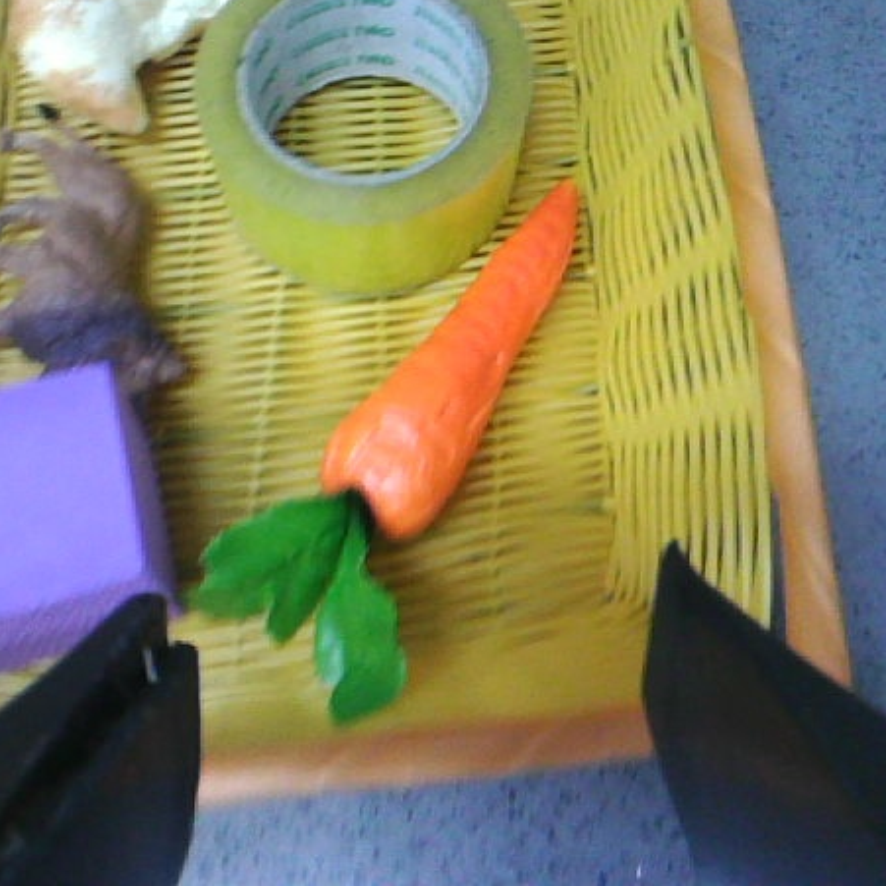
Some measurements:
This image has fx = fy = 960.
How far forward until the jaws are level with the purple block at 20,513? In cm, please.
12.1 cm
To reach the tape at 364,109, how far do I go left or right, up or down, forward or back? In cm, please.
1.8 cm left / 4.1 cm up / 29.5 cm forward
Ignoring left-right and up-down, how far ahead of the fingers along the gripper's axis is the carrot at 464,378? In cm, please.
17.7 cm
Does the extended centerline of the gripper come within 1.3 cm of the carrot at 464,378? Reply YES or NO.
NO
Work out how far left or right the yellow basket at 698,338 is from the claw. In cm, please.
8.6 cm right
How far is the purple block at 20,513 displaced sideways from the gripper fingers? In cm, please.
9.9 cm left
Distance from the jaw tips to the yellow basket at 698,338 along the approach axis? In cm, please.
18.0 cm
